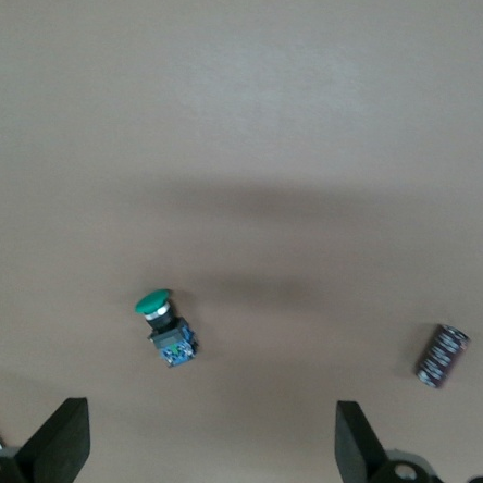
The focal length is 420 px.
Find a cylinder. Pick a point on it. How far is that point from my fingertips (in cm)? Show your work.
Where the fingertips would meet: at (216, 411), depth ≈ 16.4 cm
Cylinder: at (448, 344), depth ≈ 42.7 cm
Ahead = object depth - fingertip depth = 42.7 - 16.4 = 26.3 cm
Right of the fingertips ≈ 21.9 cm
Down from the fingertips ≈ 2.8 cm
Straight-line distance = √(ahead² + right² + down²) = √(26.3² + 21.9² + 2.8²) = 34.3 cm
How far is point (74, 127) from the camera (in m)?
0.419
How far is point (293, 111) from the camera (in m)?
0.399
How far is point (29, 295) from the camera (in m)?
0.474
